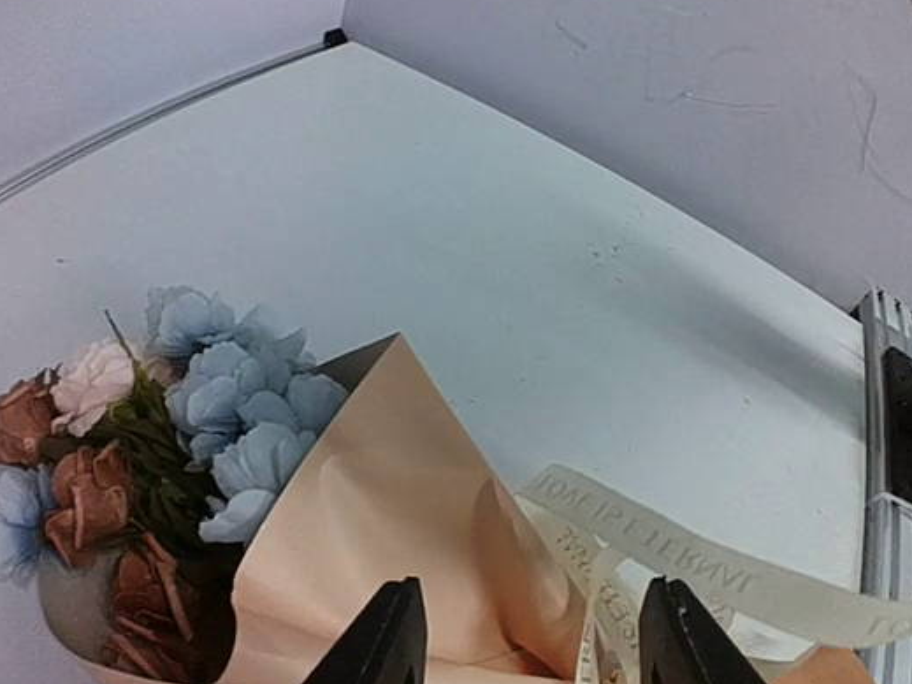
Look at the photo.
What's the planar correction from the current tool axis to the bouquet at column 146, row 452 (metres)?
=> left by 0.177m, down by 0.070m
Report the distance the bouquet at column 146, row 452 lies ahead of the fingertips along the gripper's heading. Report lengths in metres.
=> 0.109m
